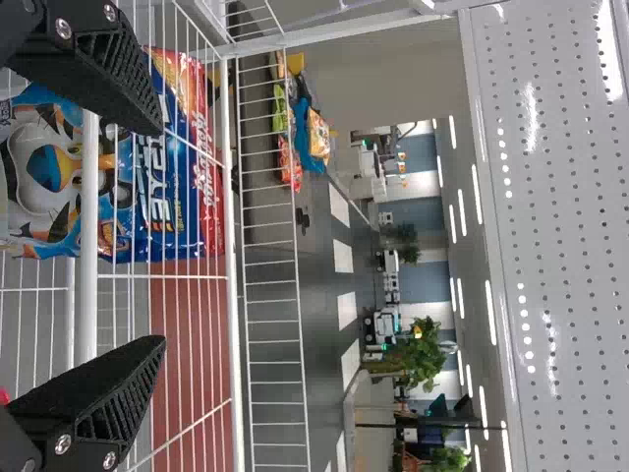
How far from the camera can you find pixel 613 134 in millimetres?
448

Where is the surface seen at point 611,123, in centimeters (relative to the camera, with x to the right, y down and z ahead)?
(34.4, -13.0, 45.0)

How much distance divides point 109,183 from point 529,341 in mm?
531

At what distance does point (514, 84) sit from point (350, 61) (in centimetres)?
137.2

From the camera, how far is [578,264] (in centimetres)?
44.3

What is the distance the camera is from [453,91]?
1913mm

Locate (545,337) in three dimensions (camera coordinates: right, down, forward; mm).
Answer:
(263, 121, 445)

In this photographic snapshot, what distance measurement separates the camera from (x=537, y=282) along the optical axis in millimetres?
451

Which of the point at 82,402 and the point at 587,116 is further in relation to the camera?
the point at 587,116

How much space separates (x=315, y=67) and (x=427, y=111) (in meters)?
0.685

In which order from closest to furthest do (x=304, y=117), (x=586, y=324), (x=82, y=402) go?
(x=82, y=402)
(x=586, y=324)
(x=304, y=117)

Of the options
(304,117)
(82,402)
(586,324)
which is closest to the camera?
(82,402)

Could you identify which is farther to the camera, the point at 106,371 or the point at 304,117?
the point at 304,117

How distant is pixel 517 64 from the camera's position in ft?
1.585

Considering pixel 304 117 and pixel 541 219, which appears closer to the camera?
pixel 541 219

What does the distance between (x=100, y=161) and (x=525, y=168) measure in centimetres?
51.2

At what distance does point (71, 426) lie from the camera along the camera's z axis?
9.2 cm

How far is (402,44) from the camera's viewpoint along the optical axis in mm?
1624

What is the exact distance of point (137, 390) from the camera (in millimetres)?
122

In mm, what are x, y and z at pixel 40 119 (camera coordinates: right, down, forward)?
(-329, -135, 453)

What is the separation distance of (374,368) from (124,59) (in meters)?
7.854

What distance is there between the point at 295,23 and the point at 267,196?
2.729 ft

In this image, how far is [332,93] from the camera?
75.67 inches
